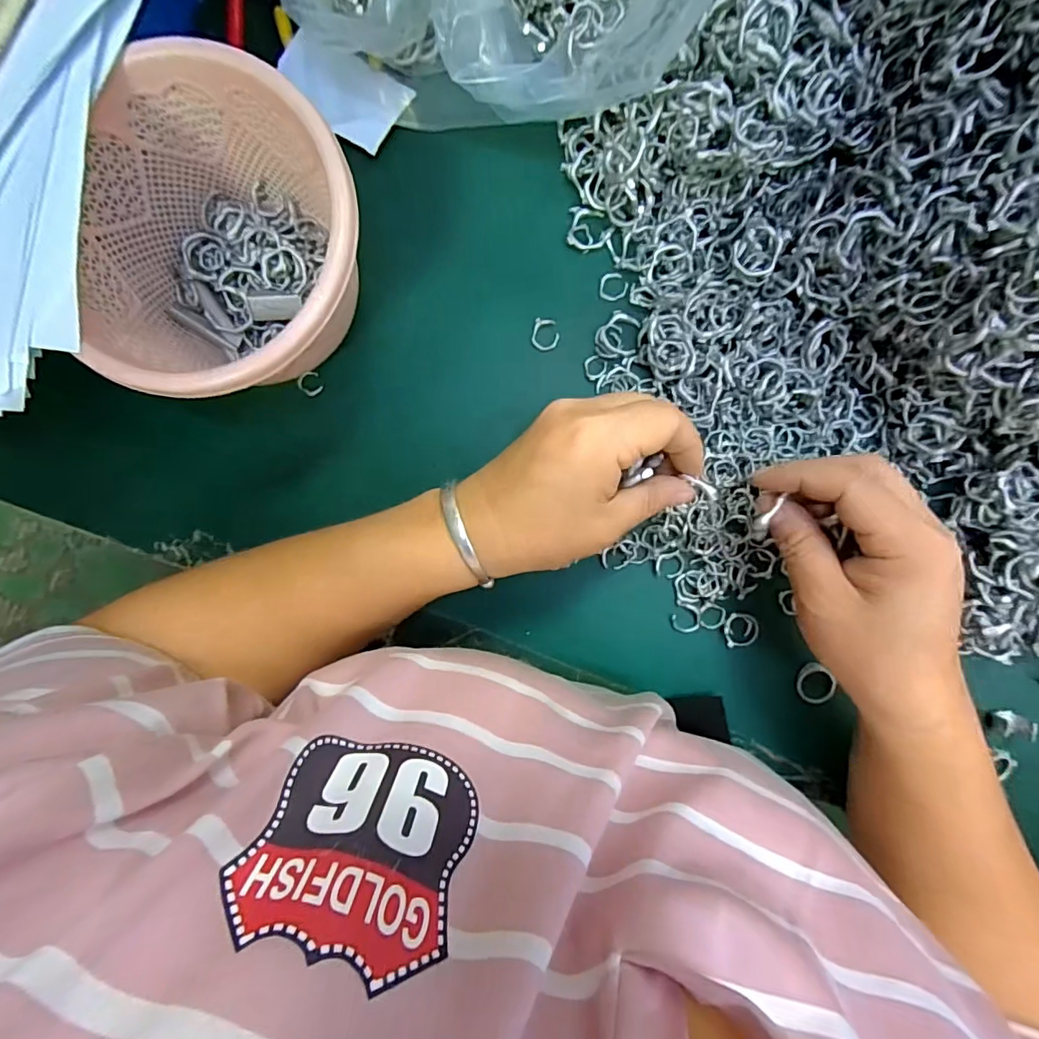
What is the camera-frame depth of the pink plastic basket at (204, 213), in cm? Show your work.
Edges: (197, 38), (197, 399)
Actual size across the line of sight ≈ 18.7 cm
Size in pixels = 399 − 38 = 361 px
Focal length ≈ 510 px
Depth = focal length × actual size ÷ size in pixels = 510 × 18.7 ÷ 361 = 26.4 cm
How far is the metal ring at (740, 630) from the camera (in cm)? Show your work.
Edges: (722, 630), (759, 630)
Actual size across the line of sight ≈ 2.2 cm
Size in pixels = 759 − 722 = 37 px
Depth = focal length × actual size ÷ size in pixels = 510 × 2.2 ÷ 37 = 30.3 cm
